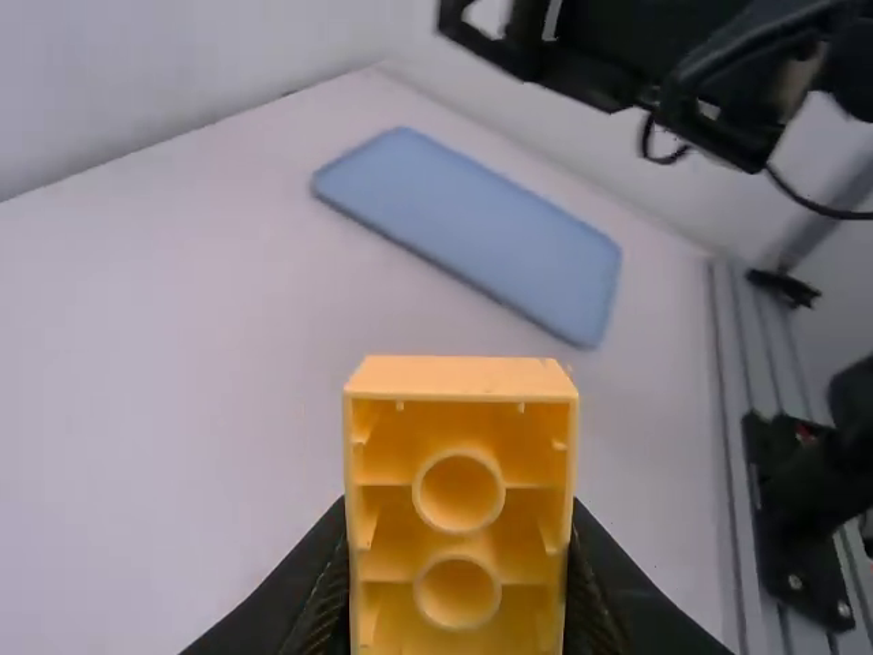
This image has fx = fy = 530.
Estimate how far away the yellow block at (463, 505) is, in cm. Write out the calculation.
Actual span ≈ 3.2 cm
Opposite edges: (347, 505), (572, 505)
Span in the image = 572 − 347 = 225 px
Depth = focal length × actual span / span in the image = 530 × 3.2 / 225 = 7.5 cm
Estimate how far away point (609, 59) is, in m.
0.24
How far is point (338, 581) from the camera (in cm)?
7.3
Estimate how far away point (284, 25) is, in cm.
68.4
